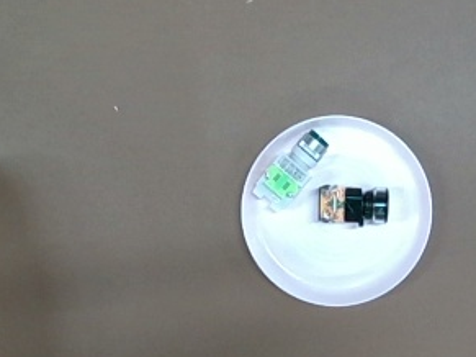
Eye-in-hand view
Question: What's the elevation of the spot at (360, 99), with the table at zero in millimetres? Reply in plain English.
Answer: Its height is 0 millimetres.

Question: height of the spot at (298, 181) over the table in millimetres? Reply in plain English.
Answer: It's 25 millimetres up.

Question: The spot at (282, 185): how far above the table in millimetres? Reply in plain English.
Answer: Its height is 27 millimetres.

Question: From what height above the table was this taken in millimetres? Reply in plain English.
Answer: The camera is at 626 millimetres.

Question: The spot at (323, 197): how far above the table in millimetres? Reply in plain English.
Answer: Its height is 18 millimetres.

